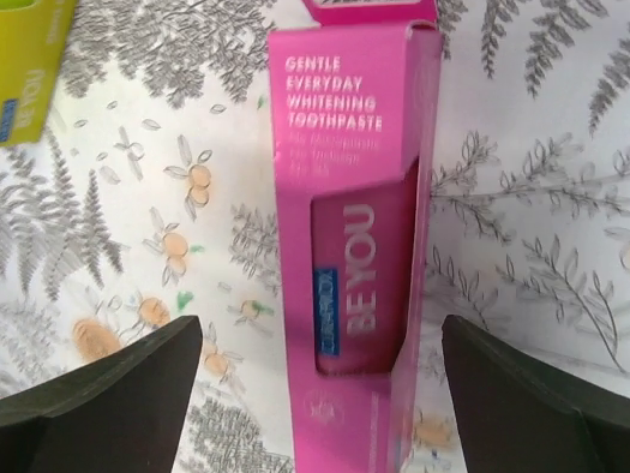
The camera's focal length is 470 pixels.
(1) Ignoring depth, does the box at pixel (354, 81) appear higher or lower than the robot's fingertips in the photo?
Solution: higher
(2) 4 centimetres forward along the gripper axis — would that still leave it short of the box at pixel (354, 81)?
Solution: no
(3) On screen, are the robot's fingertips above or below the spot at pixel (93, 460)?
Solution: above
